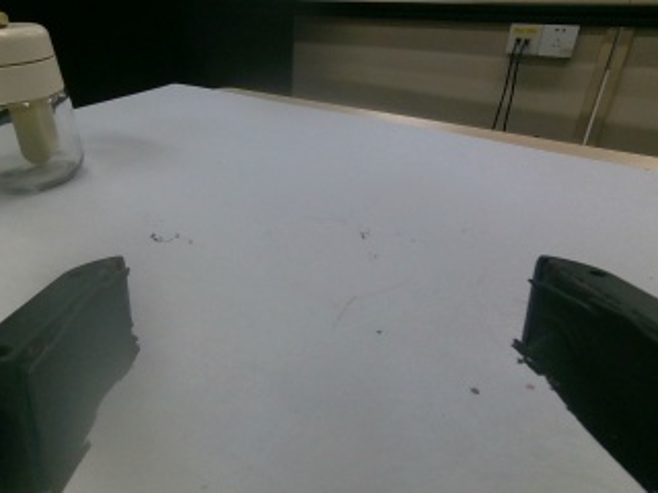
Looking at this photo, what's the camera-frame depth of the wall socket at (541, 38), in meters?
1.295
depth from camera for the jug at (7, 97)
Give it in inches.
11.3
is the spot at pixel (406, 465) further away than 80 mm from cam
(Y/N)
Y.
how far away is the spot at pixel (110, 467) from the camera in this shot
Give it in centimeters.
14.5
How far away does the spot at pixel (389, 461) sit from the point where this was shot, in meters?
0.153
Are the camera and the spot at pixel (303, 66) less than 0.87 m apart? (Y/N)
N.
